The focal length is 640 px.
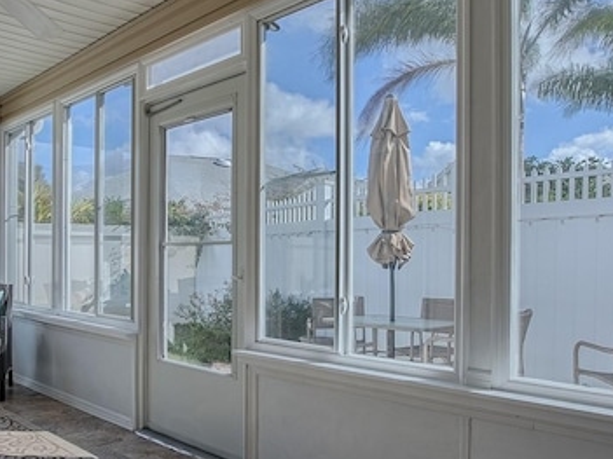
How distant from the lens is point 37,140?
5879 mm

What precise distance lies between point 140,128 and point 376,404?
264 centimetres

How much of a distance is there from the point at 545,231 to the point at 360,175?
92cm

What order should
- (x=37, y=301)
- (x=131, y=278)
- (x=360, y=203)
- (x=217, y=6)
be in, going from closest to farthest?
1. (x=360, y=203)
2. (x=217, y=6)
3. (x=131, y=278)
4. (x=37, y=301)

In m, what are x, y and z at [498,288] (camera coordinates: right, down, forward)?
(0.73, 0.23, 2.58)

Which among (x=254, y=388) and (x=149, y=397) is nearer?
(x=254, y=388)

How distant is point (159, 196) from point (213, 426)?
160 centimetres

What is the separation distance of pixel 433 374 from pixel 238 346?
1269mm

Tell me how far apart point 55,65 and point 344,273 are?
3.65 metres

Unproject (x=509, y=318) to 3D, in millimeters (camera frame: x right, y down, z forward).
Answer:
(767, 348, 2562)

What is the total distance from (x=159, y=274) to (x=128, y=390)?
888mm

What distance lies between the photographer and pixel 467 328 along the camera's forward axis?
265cm

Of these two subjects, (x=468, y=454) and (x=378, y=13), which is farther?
(x=378, y=13)

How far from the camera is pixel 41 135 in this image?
5.84 m

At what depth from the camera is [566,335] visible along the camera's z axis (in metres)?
2.48

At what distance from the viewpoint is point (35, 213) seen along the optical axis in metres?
5.77

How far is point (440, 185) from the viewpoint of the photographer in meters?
2.84

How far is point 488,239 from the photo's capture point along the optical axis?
261 centimetres

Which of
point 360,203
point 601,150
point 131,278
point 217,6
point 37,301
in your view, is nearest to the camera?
point 601,150

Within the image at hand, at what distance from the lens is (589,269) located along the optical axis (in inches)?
96.3

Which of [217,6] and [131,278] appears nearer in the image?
[217,6]

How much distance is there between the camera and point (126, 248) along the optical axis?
4668 mm

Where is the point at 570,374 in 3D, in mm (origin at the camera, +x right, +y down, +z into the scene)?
(950, 534, 2444)
